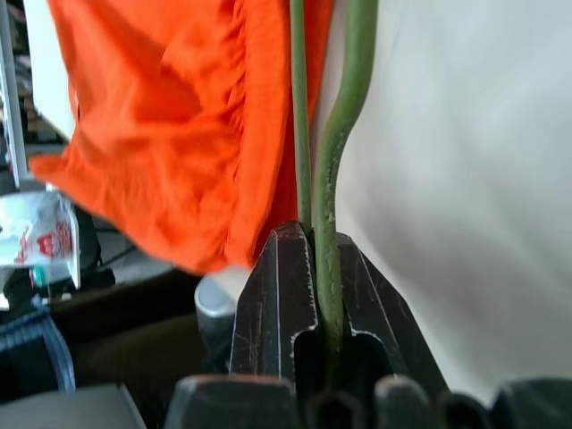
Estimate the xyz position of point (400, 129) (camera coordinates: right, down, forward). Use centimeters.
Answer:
(3.8, -2.7, 11.3)

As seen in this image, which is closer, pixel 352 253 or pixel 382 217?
pixel 352 253

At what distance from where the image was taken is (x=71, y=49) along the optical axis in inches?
11.65

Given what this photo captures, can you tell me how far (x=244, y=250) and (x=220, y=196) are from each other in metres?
0.035

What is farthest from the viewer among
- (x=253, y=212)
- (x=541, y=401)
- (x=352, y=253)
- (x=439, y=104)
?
(x=253, y=212)

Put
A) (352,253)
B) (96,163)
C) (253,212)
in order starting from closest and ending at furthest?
(352,253), (253,212), (96,163)

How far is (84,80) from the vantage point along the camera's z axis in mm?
289

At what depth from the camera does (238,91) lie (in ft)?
0.499

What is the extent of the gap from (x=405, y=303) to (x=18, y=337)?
2.441 feet

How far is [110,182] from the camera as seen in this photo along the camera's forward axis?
0.896 ft

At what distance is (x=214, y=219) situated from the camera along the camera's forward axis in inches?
7.17

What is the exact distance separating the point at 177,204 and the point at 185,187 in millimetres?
13

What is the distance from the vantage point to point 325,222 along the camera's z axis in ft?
0.219

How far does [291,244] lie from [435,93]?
0.067 metres

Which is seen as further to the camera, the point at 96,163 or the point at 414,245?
the point at 96,163

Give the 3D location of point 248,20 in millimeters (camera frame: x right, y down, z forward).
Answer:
(-13, -73, 132)

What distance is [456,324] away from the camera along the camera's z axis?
0.108 metres

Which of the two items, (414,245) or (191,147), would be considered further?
(191,147)

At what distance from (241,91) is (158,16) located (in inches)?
3.54

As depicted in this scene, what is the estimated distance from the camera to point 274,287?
0.064 m

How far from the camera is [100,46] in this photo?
0.747ft

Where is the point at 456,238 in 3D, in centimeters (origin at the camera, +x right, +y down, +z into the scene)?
(5.2, 0.7, 10.4)
